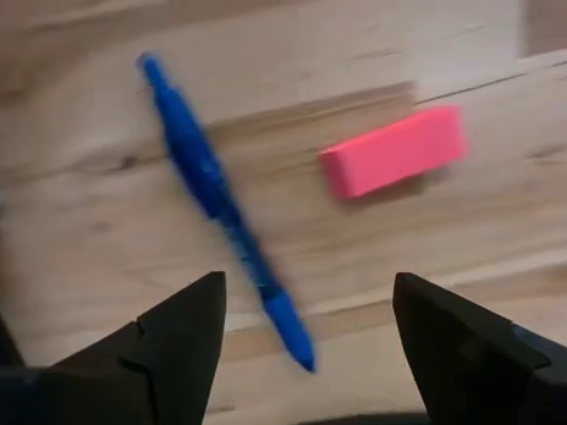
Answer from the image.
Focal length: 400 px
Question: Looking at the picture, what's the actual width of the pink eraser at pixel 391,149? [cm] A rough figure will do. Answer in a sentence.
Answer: A grasp on the pink eraser at pixel 391,149 requires a jaw opening of about 2 cm.

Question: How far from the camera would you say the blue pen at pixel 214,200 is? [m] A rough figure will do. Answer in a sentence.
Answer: In camera coordinates, the blue pen at pixel 214,200 has a depth of 0.16 m.

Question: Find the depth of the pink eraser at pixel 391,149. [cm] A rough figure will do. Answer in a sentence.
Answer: Measured from the camera, the pink eraser at pixel 391,149 is 15 cm away.

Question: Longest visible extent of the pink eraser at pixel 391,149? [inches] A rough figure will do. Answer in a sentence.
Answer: The physical length of the pink eraser at pixel 391,149 comes to roughly 2 in.

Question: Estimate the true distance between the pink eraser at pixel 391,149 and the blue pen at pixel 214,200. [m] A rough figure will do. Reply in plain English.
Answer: Straight-line distance, the pink eraser at pixel 391,149 to the blue pen at pixel 214,200: 0.07 m.

